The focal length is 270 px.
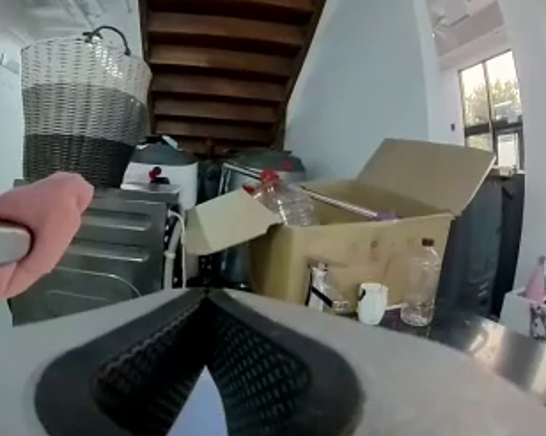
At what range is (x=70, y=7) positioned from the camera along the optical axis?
54.18 inches

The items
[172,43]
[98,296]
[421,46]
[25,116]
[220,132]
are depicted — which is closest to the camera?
[25,116]

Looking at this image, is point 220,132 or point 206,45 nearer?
point 206,45

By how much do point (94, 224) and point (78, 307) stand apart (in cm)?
27.0

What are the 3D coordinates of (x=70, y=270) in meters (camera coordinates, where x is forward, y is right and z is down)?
(0.655, -0.576, 0.181)

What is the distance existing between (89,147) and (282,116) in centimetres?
195.9

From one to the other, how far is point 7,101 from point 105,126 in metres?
2.159

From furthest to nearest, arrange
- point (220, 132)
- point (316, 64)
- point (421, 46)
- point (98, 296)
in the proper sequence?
point (220, 132), point (316, 64), point (421, 46), point (98, 296)

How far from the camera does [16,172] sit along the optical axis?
181.5 cm

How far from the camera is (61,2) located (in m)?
1.310

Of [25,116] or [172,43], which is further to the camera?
[172,43]

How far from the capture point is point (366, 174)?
119.8 centimetres

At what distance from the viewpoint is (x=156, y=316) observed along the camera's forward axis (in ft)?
0.274

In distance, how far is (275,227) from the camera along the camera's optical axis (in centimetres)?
72.9

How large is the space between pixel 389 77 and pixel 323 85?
0.679m

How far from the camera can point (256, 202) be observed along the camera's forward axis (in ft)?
2.824

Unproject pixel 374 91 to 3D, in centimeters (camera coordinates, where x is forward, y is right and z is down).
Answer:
(129.7, 55.2, -62.6)

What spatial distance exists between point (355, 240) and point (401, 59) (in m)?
0.935

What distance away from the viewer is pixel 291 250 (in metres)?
0.686

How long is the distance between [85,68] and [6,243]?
0.639 m

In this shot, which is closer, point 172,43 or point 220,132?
point 172,43

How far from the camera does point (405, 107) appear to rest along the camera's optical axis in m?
1.121

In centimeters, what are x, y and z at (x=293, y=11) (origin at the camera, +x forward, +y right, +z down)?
(146.9, 19.8, -132.9)
